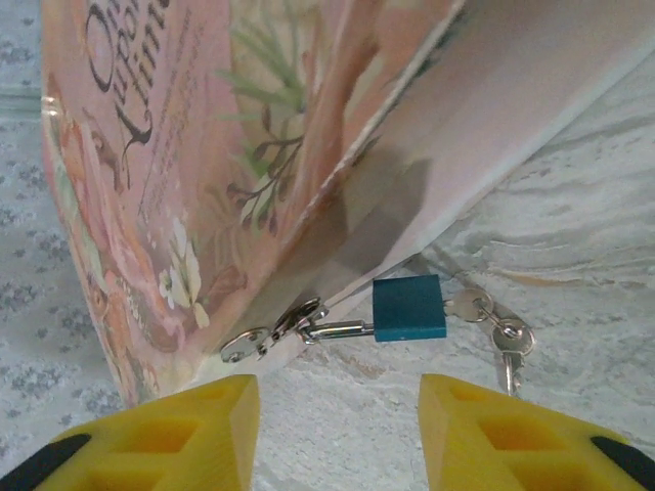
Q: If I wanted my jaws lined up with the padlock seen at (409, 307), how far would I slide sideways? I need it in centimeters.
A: Roughly 2.5 cm right.
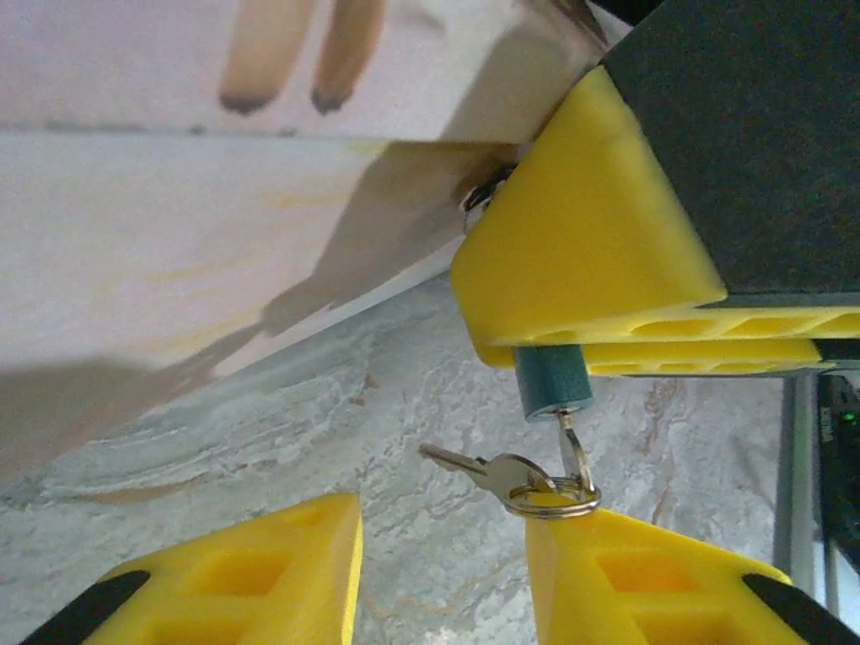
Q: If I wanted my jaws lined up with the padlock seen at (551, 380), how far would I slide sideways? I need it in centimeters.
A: Roughly 1.9 cm right.
